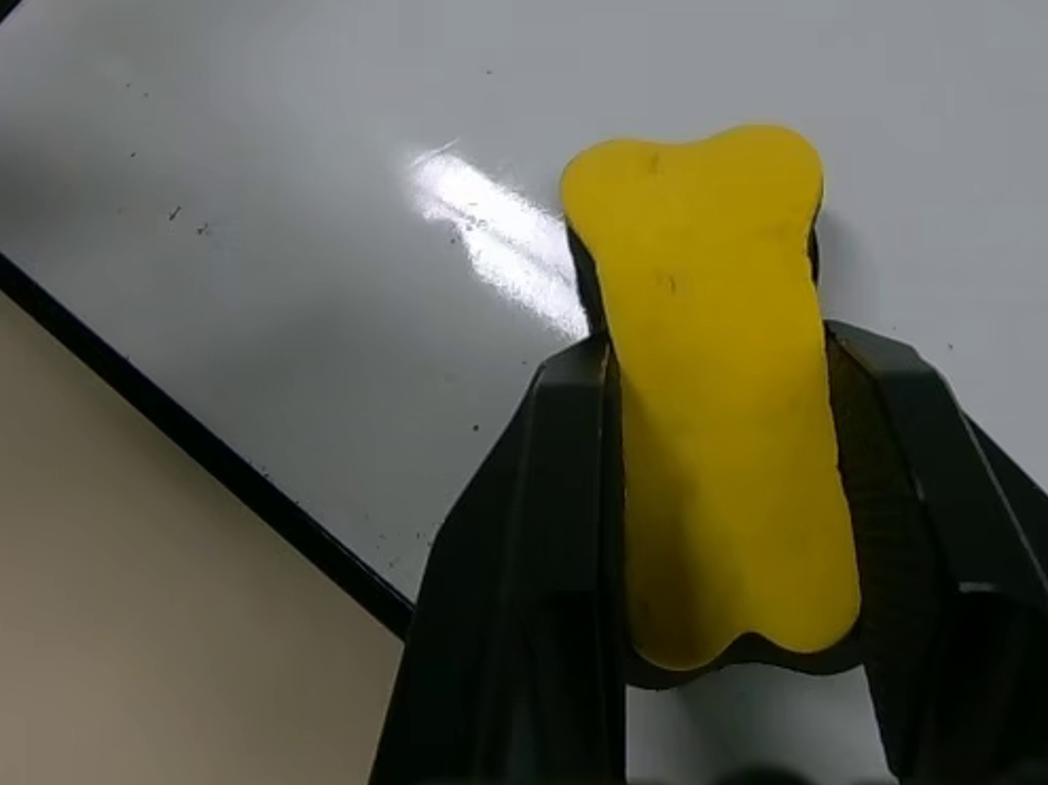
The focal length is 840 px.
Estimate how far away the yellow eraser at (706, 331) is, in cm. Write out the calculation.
True size ~ 6.1 cm
Endpoints: (687, 143), (739, 634)
Size in the image = sqrt((739 - 687)**2 + (634 - 143)**2) = 494 px
Depth = focal length * true size / size in the image = 840 * 6.1 / 494 = 10.4 cm
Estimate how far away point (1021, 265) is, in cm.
12.0
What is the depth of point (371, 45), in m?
0.15
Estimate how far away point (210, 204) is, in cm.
14.1
